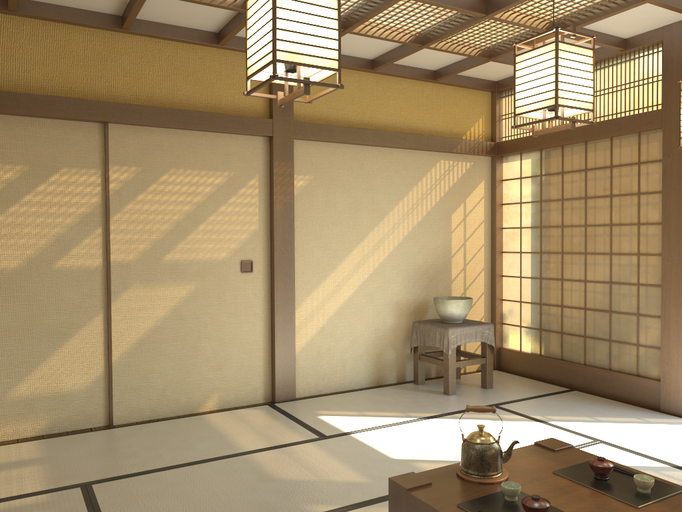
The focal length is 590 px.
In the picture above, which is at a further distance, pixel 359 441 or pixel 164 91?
pixel 164 91

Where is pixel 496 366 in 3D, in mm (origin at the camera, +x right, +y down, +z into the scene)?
(1629, 1154, 6186)

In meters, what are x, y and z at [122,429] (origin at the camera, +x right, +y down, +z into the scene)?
(-1.57, 1.25, 4.25)

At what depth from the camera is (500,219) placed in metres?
6.17

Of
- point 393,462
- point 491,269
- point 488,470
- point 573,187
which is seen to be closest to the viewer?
point 488,470

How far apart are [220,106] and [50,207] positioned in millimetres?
1495

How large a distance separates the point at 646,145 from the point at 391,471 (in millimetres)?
3353

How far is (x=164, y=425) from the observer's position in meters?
4.36

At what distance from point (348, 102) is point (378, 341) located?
2.21 m

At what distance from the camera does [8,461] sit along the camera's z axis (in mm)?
3646

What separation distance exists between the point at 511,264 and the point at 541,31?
8.07 ft

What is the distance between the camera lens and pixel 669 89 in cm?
453

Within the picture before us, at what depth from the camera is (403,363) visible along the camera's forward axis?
568 centimetres

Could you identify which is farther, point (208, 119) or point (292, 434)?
point (208, 119)

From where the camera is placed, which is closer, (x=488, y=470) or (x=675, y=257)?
(x=488, y=470)

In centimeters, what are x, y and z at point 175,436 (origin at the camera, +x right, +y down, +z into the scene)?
(-115, 125, 410)

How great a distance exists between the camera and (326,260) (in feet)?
17.2

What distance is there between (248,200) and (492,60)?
2.42 meters

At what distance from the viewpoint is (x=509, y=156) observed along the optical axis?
6088mm

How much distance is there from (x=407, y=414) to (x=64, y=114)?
3334mm

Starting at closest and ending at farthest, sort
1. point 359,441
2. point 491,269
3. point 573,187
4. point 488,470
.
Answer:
point 488,470 < point 359,441 < point 573,187 < point 491,269

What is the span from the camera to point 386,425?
433cm

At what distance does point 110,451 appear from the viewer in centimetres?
382
